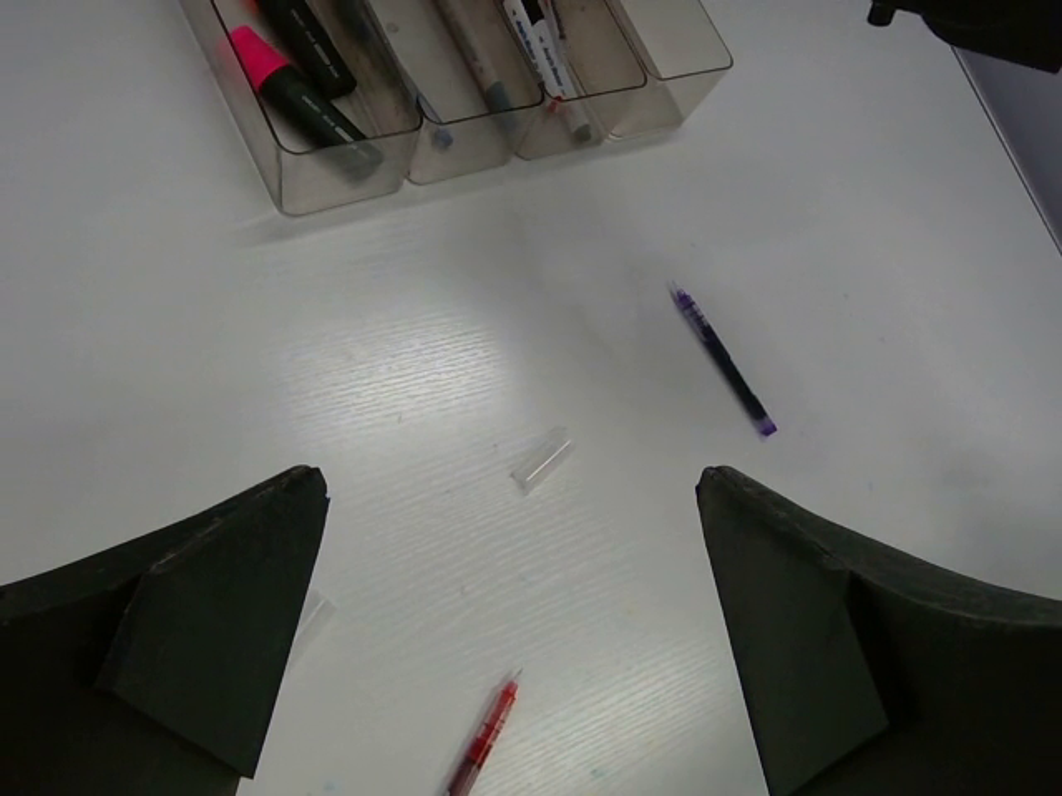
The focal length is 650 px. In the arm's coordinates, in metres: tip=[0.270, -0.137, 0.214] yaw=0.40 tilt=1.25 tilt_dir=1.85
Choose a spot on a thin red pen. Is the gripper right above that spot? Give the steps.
Thin red pen: pixel (488, 733)
Spot straight below the gripper: (390, 567)
Error right in the image ~ 0.055 m
Error up in the image ~ -0.081 m
Image right, in the arm's axes = (cos(yaw), sin(yaw)) = (cos(0.40), sin(0.40)) = (0.921, 0.389)
Image up, in the arm's axes = (-sin(yaw), cos(yaw)) = (-0.389, 0.921)
Move = error right * image right + error up * image up = 0.055 * (0.921, 0.389) + (-0.081) * (-0.389, 0.921) = (0.082, -0.053) m
New position = tip + move = (0.270, -0.137) + (0.082, -0.053) = (0.352, -0.190) m
Distance to move = sqrt(0.082**2 + (-0.053)**2) = 0.098 m
Lined up (within 0.02 m)? 0.098 >= 0.02, so no
